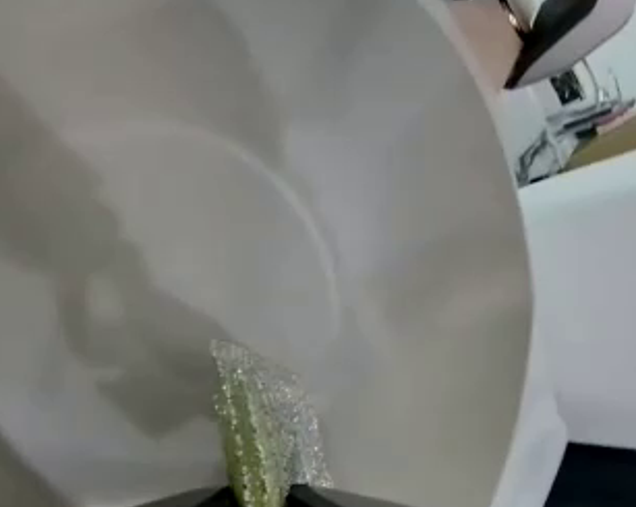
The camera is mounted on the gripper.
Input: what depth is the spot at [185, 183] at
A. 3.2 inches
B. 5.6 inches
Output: B
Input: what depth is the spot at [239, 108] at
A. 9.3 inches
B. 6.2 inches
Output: B
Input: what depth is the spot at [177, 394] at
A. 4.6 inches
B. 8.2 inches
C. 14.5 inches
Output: A
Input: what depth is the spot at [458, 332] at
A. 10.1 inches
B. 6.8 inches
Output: B
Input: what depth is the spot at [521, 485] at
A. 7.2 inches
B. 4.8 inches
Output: A
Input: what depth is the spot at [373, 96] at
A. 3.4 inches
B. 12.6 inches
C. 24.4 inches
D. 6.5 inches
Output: D
